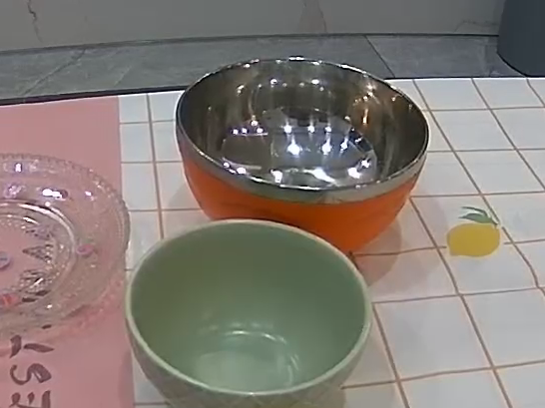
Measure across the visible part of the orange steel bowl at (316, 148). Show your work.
Real span ≈ 12.5 cm
Edge pixels: (176, 116), (417, 176)
Span in pixels = √((417 - 176)² + (176 - 116)²) = 248 px
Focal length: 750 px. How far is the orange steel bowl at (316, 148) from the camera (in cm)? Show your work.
Depth = focal length × real span / span in pixels = 750 × 12.5 / 248 = 37.8 cm
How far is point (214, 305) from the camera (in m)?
0.34
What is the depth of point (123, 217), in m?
0.42
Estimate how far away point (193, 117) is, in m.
0.39
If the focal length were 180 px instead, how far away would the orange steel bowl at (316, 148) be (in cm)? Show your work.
Depth = focal length × real span / span in pixels = 180 × 12.5 / 248 = 9.1 cm
